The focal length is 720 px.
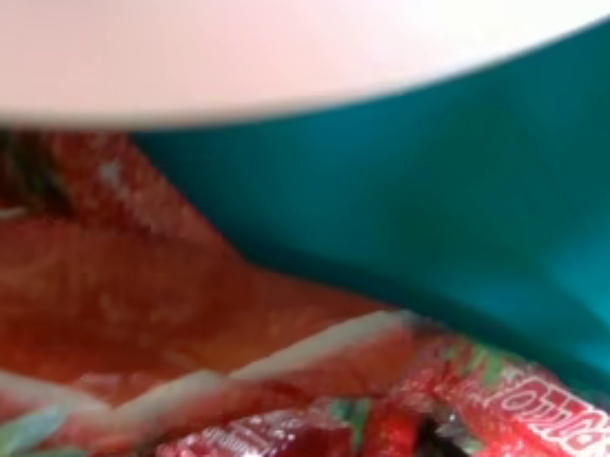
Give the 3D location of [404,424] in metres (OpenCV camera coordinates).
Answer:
(0.013, 0.026, 0.099)

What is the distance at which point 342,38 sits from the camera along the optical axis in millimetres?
66

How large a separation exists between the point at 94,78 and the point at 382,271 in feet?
0.177

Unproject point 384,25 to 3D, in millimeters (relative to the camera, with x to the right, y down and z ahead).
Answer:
(7, -18, 66)

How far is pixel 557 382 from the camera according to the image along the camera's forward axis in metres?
0.111

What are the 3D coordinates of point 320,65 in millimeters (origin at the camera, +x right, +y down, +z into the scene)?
(1, -15, 65)

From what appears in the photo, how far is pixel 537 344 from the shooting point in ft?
0.376

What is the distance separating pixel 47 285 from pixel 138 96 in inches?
0.92

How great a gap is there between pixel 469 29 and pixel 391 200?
1.35 inches

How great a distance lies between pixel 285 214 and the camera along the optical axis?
3.75 inches

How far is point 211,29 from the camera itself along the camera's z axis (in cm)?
6.5

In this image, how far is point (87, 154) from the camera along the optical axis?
7.8 cm

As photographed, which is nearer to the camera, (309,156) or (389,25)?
(389,25)

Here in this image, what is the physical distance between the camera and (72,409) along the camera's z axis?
0.068 m

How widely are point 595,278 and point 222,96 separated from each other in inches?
2.77

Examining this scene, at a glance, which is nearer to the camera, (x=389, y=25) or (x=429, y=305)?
(x=389, y=25)

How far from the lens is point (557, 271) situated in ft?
0.355

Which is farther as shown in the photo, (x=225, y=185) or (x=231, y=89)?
(x=225, y=185)

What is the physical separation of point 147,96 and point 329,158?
35 millimetres

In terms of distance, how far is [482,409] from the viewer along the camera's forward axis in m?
0.105
